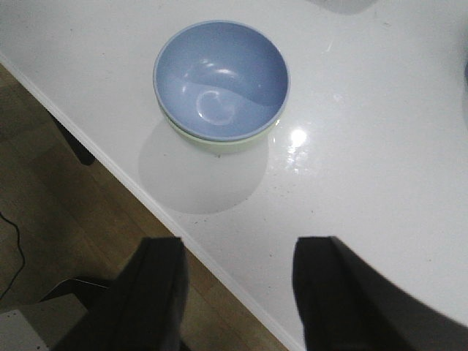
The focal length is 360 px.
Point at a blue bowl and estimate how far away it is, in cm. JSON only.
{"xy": [221, 78], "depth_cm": 41.6}
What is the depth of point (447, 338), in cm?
6.6
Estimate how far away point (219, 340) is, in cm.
102.3
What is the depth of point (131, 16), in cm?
49.0
